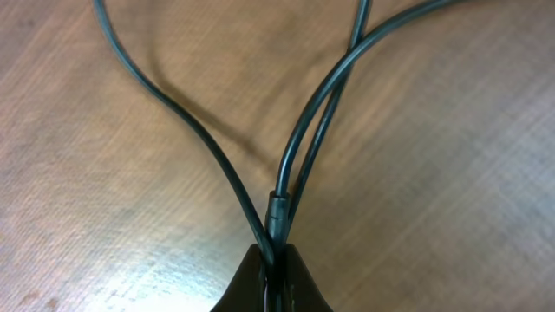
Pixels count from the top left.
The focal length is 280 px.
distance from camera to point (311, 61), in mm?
104 mm

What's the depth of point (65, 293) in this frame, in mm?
116 mm

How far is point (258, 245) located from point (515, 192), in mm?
82 mm

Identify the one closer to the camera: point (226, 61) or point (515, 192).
point (515, 192)

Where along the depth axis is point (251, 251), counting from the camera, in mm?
85 mm

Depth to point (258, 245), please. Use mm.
90 mm

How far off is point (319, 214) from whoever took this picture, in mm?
98 mm

